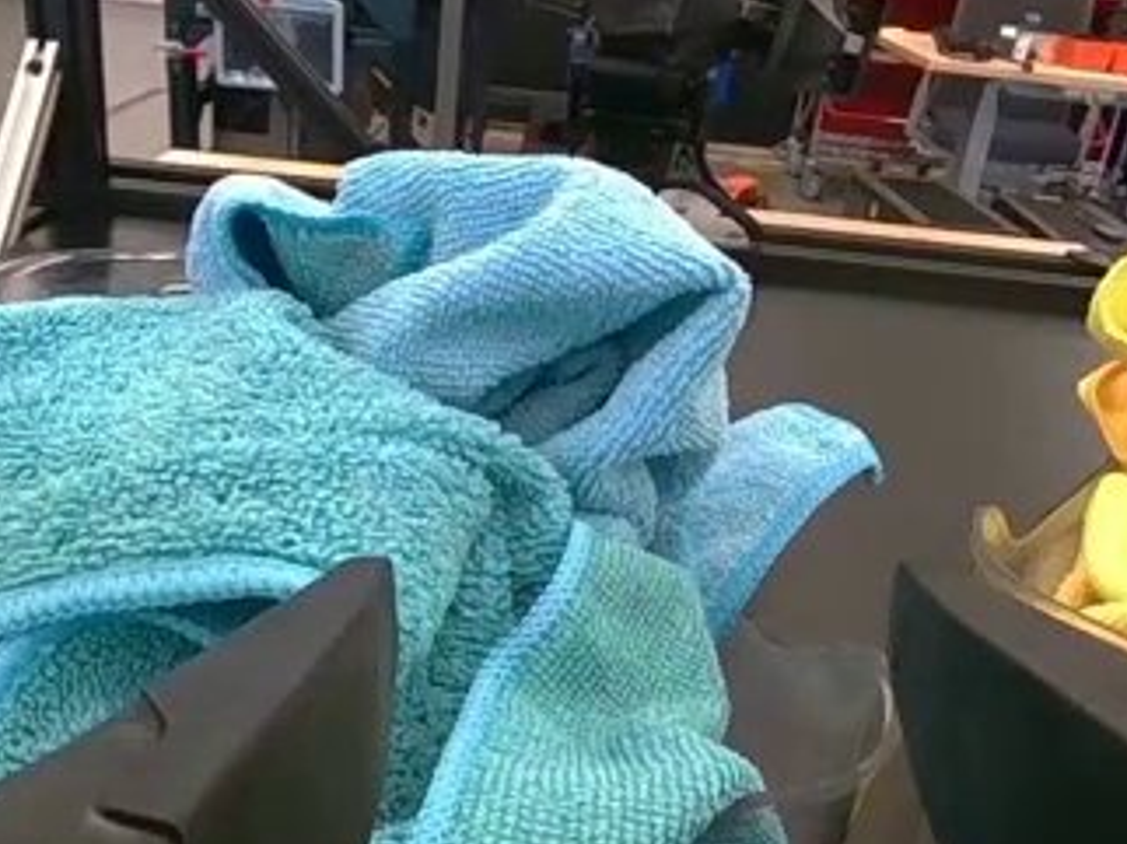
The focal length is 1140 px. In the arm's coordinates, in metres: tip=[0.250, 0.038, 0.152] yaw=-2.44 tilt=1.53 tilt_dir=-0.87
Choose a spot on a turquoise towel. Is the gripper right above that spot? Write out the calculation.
Turquoise towel: at (92, 467)
Going straight down, the gripper lands: below the image
Gap right in the image ~ -0.086 m
Gap up in the image ~ 0.082 m
Image right, in the arm's axes = (cos(yaw), sin(yaw)) = (cos(-2.44), sin(-2.44)) = (-0.764, -0.645)
Image up, in the arm's axes = (-sin(yaw), cos(yaw)) = (0.645, -0.764)
Move = gap right * image right + gap up * image up = -0.086 * (-0.764, -0.645) + 0.082 * (0.645, -0.764) = (0.119, -0.007) m
Goal = tip + move = (0.250, 0.038) + (0.119, -0.007) = (0.369, 0.031) m
Distance to move = sqrt(0.119**2 + (-0.007)**2) = 0.119 m
Lined up (within 0.02 m)? 0.119 >= 0.02, so no
